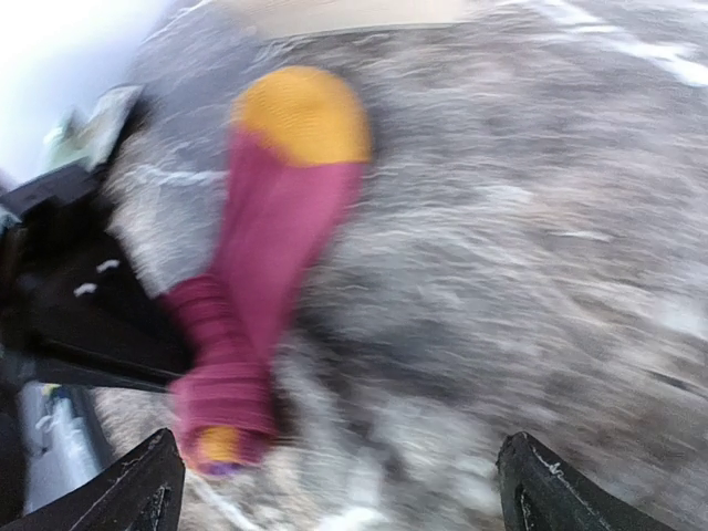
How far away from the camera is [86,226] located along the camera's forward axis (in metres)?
0.138

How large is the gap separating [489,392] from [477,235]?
0.052 metres

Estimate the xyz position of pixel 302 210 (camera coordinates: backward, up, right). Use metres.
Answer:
(-0.162, 0.024, -0.018)

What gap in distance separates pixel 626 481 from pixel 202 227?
0.236 metres

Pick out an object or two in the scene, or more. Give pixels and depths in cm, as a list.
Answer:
- sock [259,254]: 17.0 cm

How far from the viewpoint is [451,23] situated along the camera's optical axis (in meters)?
0.142

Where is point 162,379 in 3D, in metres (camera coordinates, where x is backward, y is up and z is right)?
(-0.145, -0.049, -0.078)

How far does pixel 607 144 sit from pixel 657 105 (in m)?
0.027

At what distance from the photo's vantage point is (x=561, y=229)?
0.106 metres

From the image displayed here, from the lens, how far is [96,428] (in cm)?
25.8

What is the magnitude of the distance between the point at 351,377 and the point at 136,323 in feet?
0.311

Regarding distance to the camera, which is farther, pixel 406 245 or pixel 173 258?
pixel 173 258

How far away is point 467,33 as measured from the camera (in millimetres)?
143

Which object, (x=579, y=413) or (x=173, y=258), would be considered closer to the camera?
(x=579, y=413)

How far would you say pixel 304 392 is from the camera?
0.147 metres

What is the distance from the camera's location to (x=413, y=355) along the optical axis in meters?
0.125

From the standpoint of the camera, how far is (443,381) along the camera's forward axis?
117 millimetres
